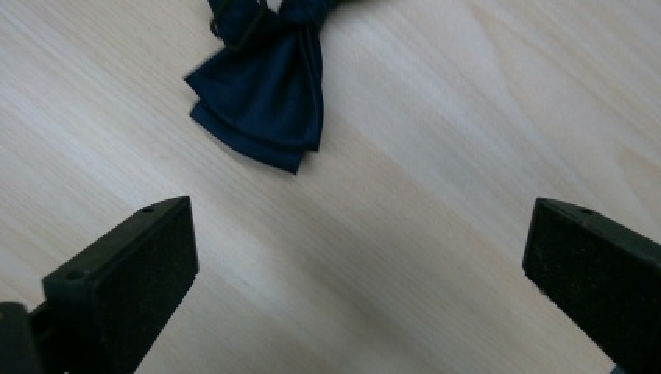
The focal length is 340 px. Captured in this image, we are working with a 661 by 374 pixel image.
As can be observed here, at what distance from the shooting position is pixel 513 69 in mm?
141

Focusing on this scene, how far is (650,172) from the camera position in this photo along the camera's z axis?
0.478 feet

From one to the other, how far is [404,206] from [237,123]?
7.5 cm

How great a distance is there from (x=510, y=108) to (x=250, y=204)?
116 mm

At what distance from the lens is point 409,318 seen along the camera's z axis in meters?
0.14

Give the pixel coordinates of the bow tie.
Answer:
[265,109]

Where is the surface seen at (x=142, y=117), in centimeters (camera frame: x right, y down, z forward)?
(-7.5, -2.8, 13.6)

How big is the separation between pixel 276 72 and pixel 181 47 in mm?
41

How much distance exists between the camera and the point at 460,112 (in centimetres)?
14.1

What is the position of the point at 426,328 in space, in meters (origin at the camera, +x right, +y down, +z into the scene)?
(0.041, 0.061, 0.145)

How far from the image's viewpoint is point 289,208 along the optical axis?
0.14 metres

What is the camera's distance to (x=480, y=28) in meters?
0.14

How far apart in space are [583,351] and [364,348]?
0.10 m

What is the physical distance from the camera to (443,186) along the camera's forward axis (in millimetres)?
142

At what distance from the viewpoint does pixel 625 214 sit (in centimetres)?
14.6
